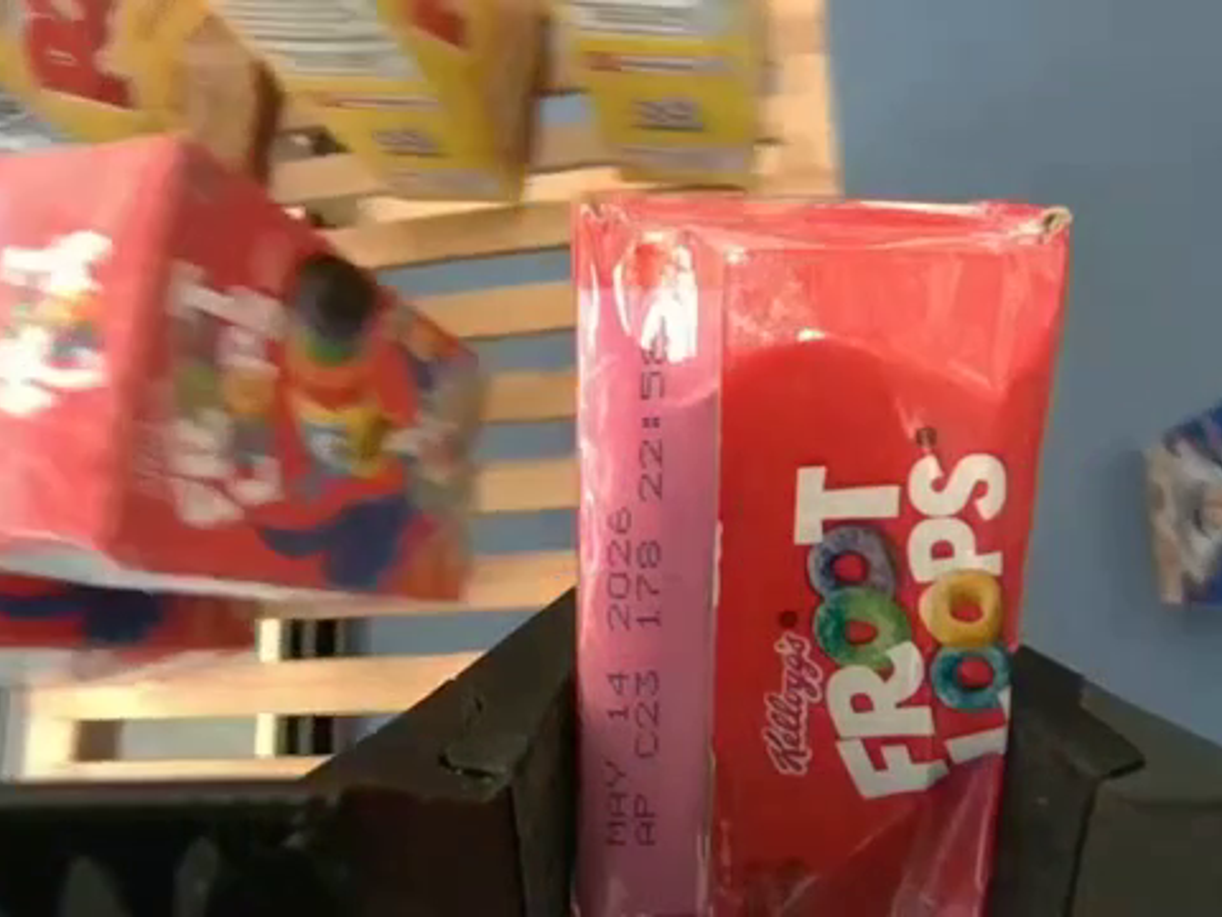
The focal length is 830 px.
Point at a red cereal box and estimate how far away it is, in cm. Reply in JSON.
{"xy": [818, 340], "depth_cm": 6.1}
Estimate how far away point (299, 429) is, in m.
0.164
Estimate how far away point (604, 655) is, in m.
0.066
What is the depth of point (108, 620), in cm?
18.7
